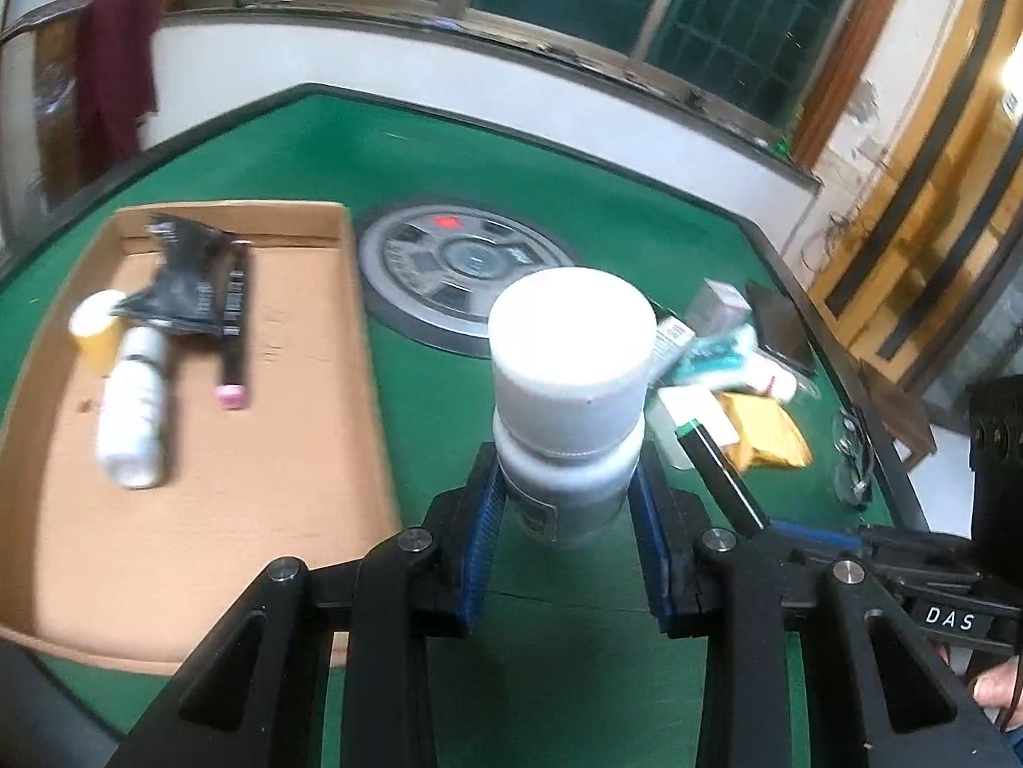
the depth at the white lid at (566,330)?
A) 7.9 centimetres B) 16.7 centimetres
-> A) 7.9 centimetres
Depth of the black packet from the viewer?
A) 37.7 centimetres B) 19.1 centimetres
-> B) 19.1 centimetres
Any idea how wide the white lid at (566,330) is?
A) 0.8 centimetres B) 1.6 centimetres C) 3.1 centimetres D) 6.1 centimetres
-> C) 3.1 centimetres
